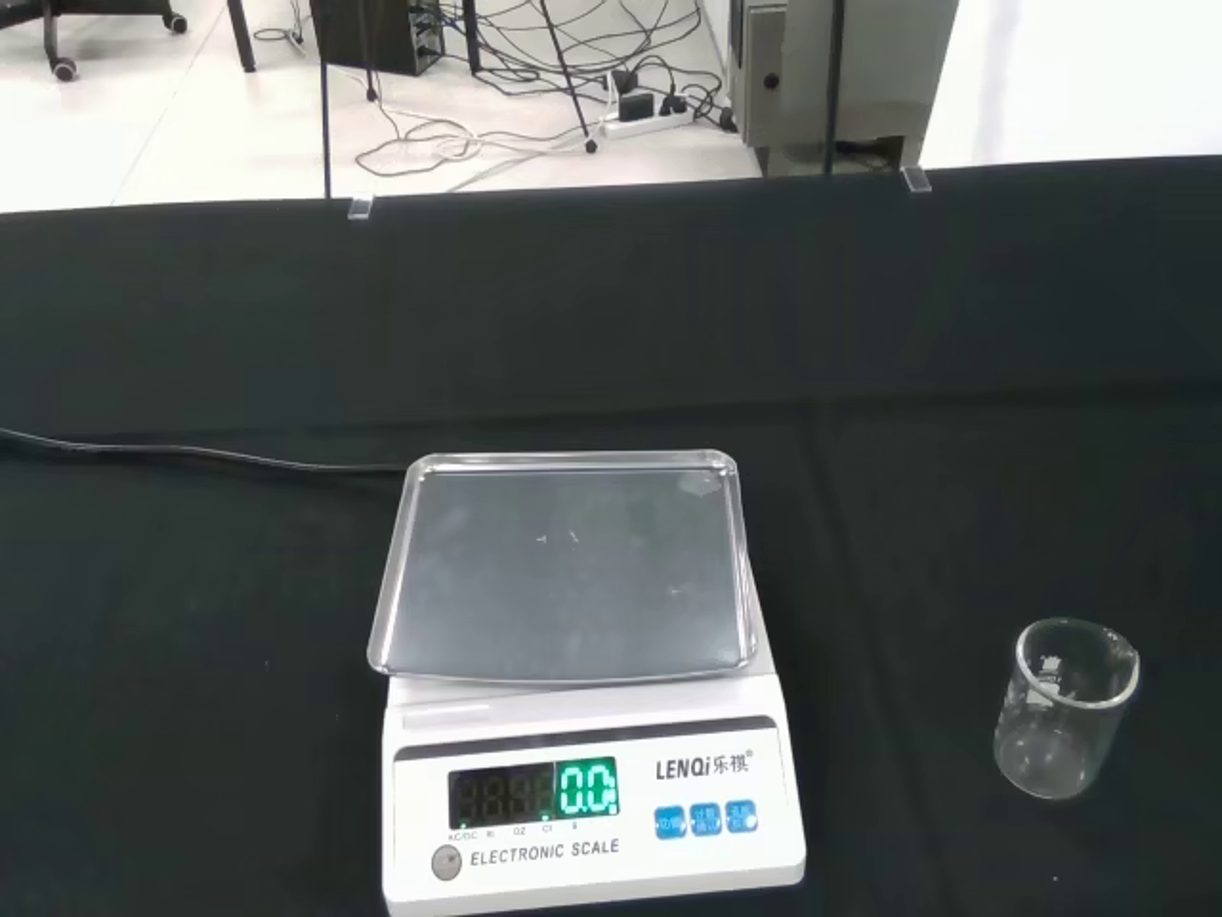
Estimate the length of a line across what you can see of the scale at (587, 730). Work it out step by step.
True size: about 18.1 cm
Opposite edges: (390, 688), (771, 665)
Size in the image = sqrt((771 - 390)^2 + (688 - 665)^2) = 382 px
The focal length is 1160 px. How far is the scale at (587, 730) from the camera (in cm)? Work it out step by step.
Depth = focal length * true size / size in the image = 1160 * 18.1 / 382 = 55.0 cm
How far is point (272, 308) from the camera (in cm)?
90.2
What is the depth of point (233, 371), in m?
0.840
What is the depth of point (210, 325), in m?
0.884
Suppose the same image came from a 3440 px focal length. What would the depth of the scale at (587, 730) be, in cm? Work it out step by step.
Depth = focal length * true size / size in the image = 3440 * 18.1 / 382 = 163.0 cm
